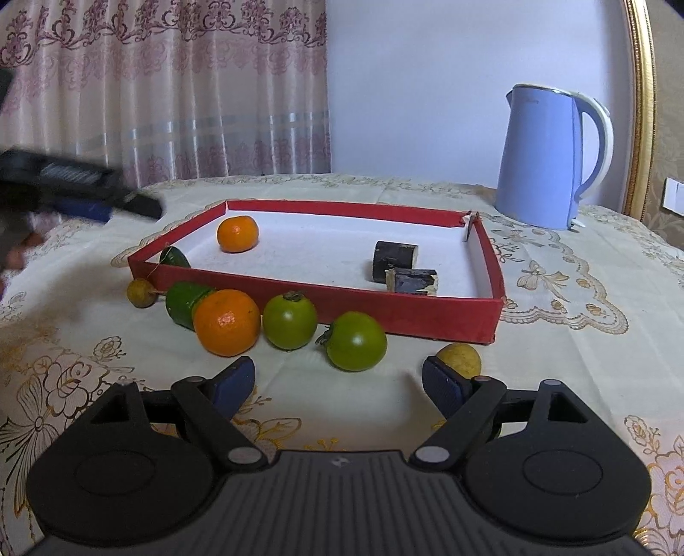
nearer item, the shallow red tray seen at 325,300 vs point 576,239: the shallow red tray seen at 325,300
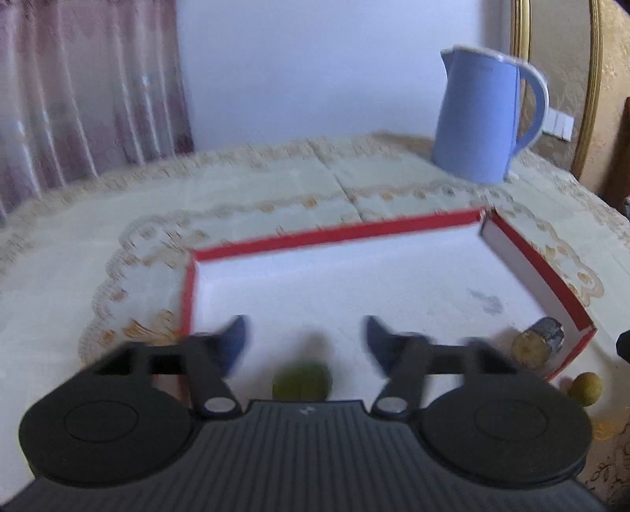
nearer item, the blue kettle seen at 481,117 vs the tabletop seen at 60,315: the tabletop
